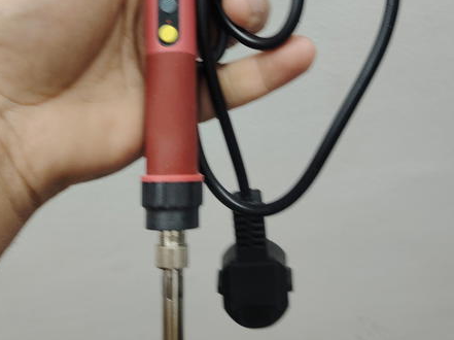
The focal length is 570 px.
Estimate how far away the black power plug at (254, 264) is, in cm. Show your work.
Endpoints: (254, 216), (254, 329)
Physical size ≈ 5.9 cm
Apparent size = 329 - 216 = 113 px
Depth = focal length · physical size / apparent size = 570 · 5.9 / 113 = 29.8 cm
